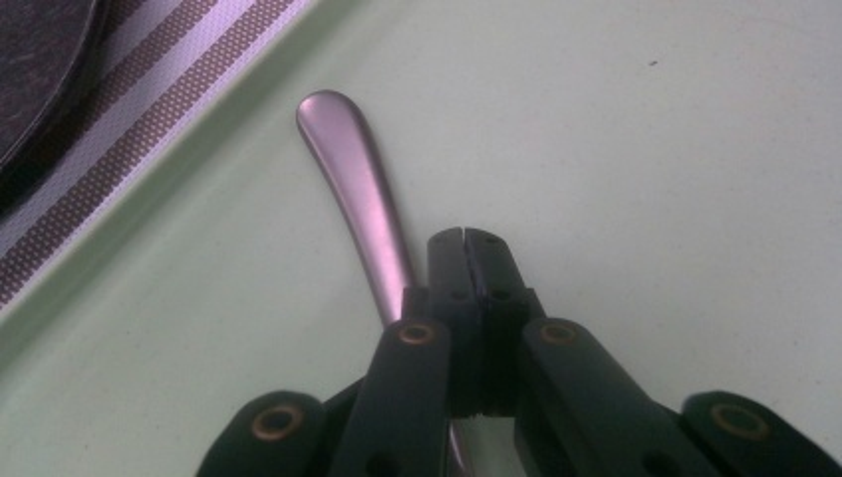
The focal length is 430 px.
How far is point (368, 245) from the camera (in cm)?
11.6
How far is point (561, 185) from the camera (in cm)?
12.2
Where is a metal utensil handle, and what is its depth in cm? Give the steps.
Location: (358, 187)
Edges: (343, 212), (390, 191)
Apparent size = √((390 - 343)² + (212 - 191)²) = 51 px
True size ≈ 1.4 cm
Depth = focal length × true size / apparent size = 430 × 1.4 / 51 = 11.8 cm
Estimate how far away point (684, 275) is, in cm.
11.5
